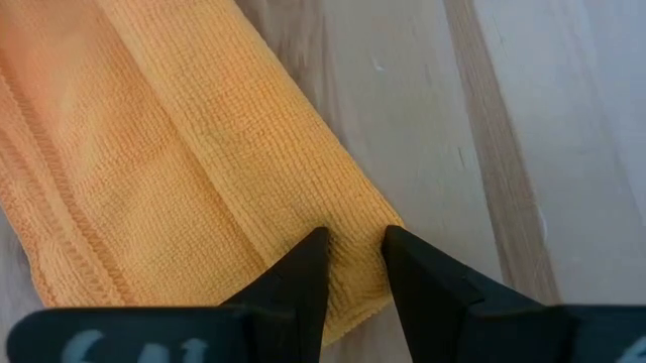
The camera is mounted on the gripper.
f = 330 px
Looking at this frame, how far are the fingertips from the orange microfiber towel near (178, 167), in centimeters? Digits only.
6.8
